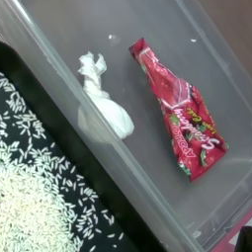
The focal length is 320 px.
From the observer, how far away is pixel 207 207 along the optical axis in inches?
12.68

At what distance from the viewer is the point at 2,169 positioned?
0.249 m

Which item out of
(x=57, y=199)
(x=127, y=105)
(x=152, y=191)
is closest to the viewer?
(x=152, y=191)

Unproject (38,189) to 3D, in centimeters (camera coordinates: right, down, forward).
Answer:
(-7.3, 5.3, 25.9)

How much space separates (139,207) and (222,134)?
0.135m

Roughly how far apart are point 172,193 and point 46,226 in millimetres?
120

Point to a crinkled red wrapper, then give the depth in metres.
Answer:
(179,115), 0.297 metres

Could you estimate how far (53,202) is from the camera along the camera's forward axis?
26.3 centimetres

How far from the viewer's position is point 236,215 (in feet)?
1.082

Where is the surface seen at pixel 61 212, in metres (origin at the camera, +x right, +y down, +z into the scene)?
(-0.055, 0.073, 0.265)

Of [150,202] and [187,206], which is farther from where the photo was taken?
[187,206]

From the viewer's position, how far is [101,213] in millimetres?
279

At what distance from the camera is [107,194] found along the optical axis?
27.1 centimetres

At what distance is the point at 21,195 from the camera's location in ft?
0.830

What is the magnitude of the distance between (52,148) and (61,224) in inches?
2.54

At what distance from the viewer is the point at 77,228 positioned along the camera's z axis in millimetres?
269

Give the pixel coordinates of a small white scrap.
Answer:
[105,110]

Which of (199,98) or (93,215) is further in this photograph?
(199,98)

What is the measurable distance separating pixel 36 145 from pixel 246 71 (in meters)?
0.221
